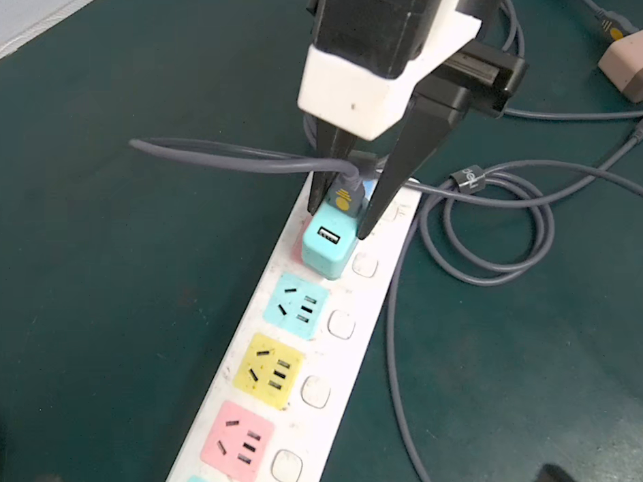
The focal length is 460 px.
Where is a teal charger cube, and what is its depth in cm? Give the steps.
Position in the image: (333, 230)
Edges: (306, 228), (352, 253)
Span in the image = √((352 - 306)² + (253 - 228)²) = 52 px
Real span ≈ 2.9 cm
Distance from the camera = focal length × real span / span in the image = 460 × 2.9 / 52 = 25.7 cm
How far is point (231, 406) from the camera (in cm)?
26.7
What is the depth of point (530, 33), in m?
0.410
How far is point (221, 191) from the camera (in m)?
0.364
